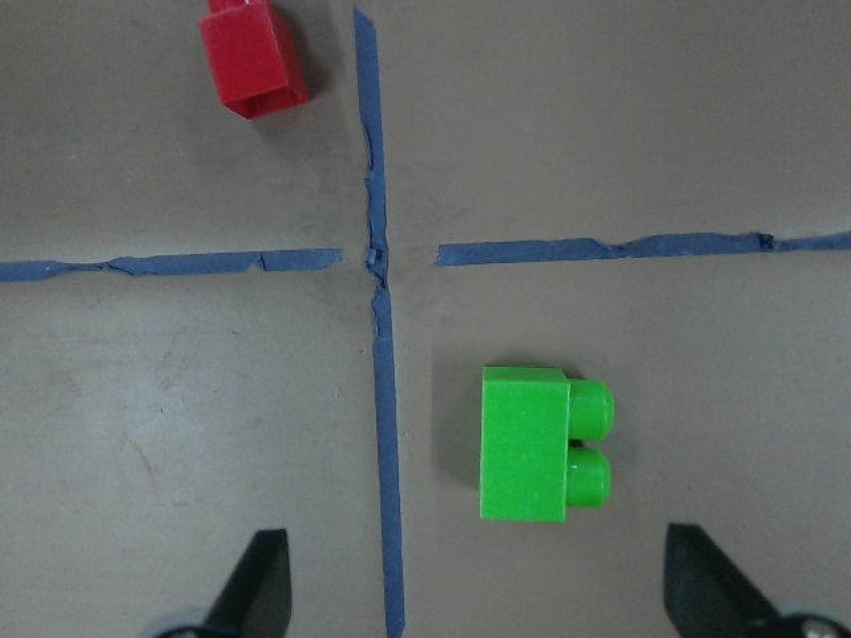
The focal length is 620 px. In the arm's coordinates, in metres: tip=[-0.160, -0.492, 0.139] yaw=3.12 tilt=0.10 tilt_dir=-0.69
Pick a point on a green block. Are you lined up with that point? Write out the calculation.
Green block: pixel (536, 477)
Going straight down, the gripper lands at: (476, 422)
Error right in the picture ~ 0.025 m
Error up in the picture ~ -0.016 m
Picture right, in the arm's axes = (cos(yaw), sin(yaw)) = (cos(3.12), sin(3.12)) = (-1.000, 0.022)
Picture up, in the arm's axes = (-sin(yaw), cos(yaw)) = (-0.022, -1.000)
Move = error right * picture right + error up * picture up = 0.025 * (-1.000, 0.022) + (-0.016) * (-0.022, -1.000) = (-0.025, 0.017) m
Goal = tip + move = (-0.160, -0.492) + (-0.025, 0.017) = (-0.185, -0.475) m
Distance to move = sqrt((-0.025)**2 + 0.017**2) = 0.030 m
Lined up (within 0.02 m)? 0.030 >= 0.02, so no
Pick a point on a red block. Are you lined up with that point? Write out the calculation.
Red block: pixel (246, 39)
Going straight down, the gripper lands at: (476, 422)
Error right in the picture ~ -0.093 m
Error up in the picture ~ 0.171 m
Picture right, in the arm's axes = (cos(yaw), sin(yaw)) = (cos(3.12), sin(3.12)) = (-1.000, 0.022)
Picture up, in the arm's axes = (-sin(yaw), cos(yaw)) = (-0.022, -1.000)
Move = error right * picture right + error up * picture up = -0.093 * (-1.000, 0.022) + 0.171 * (-0.022, -1.000) = (0.089, -0.173) m
Goal = tip + move = (-0.160, -0.492) + (0.089, -0.173) = (-0.071, -0.665) m
Distance to move = sqrt(0.089**2 + (-0.173)**2) = 0.195 m
Lined up (within 0.02 m)? 0.195 >= 0.02, so no
